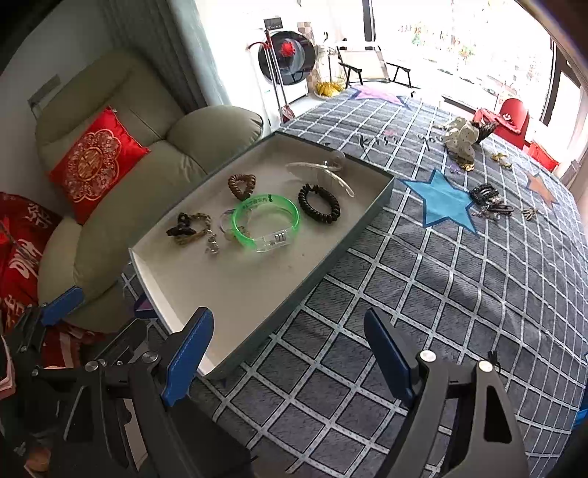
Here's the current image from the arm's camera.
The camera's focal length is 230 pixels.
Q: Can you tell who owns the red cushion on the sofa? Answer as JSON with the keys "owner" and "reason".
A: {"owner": null, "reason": "I can't tell who owns the cushion from a photo."}
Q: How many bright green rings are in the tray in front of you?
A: Just one.
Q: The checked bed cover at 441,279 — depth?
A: 19.7 centimetres
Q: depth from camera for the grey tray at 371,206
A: 22.1 centimetres
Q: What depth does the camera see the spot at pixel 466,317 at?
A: 17.2 centimetres
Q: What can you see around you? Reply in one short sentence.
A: I see a tray of hair ties and bracelets on a checked cloth, star shapes, a sofa with red cushions, and chairs.
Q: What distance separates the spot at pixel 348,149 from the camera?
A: 33.6 centimetres
